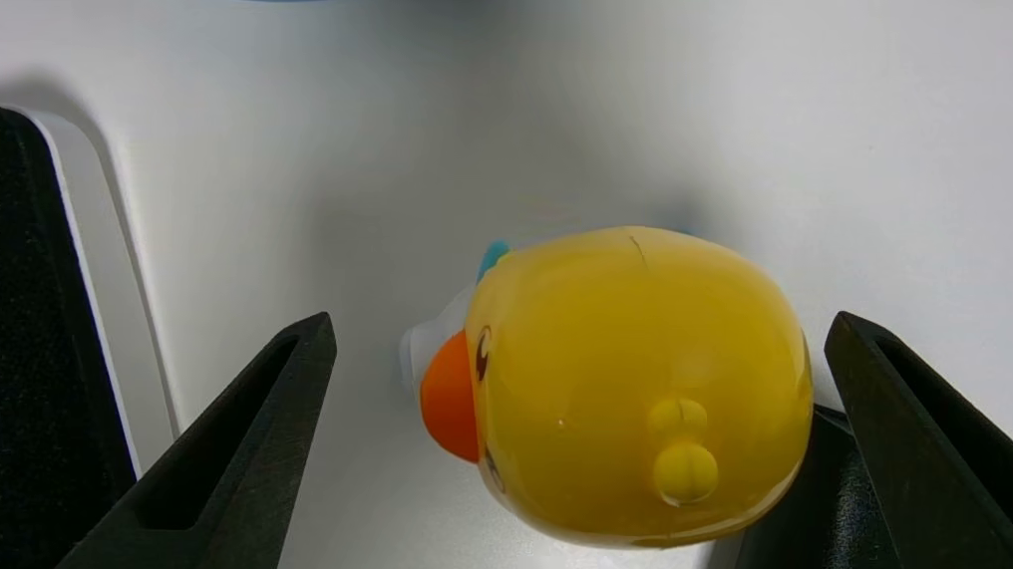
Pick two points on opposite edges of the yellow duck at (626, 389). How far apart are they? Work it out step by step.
Actual size ≈ 6.0 cm
Endpoints: (424, 419), (809, 363)
Apparent size = √((809 − 424)² + (419 − 363)²) = 389 px
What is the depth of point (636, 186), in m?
0.191
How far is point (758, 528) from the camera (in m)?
0.181
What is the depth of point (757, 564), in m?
0.180
